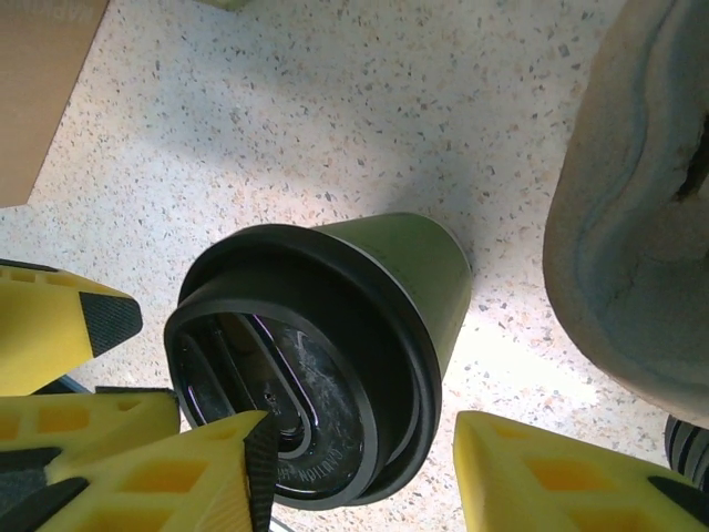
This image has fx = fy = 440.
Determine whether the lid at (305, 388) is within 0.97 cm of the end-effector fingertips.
No.
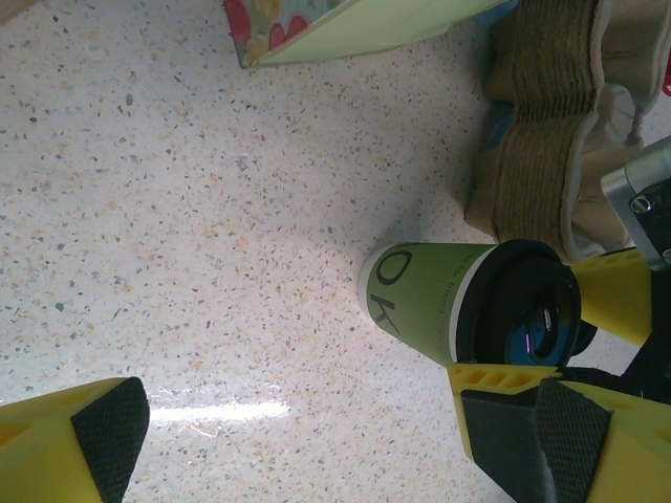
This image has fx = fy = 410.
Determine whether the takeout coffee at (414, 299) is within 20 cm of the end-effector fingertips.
Yes.
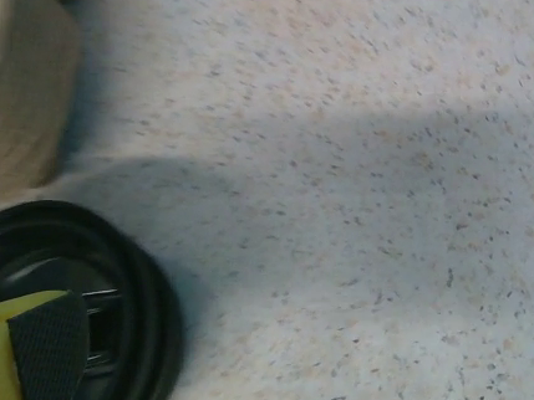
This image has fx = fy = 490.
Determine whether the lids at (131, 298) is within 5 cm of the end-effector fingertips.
No.
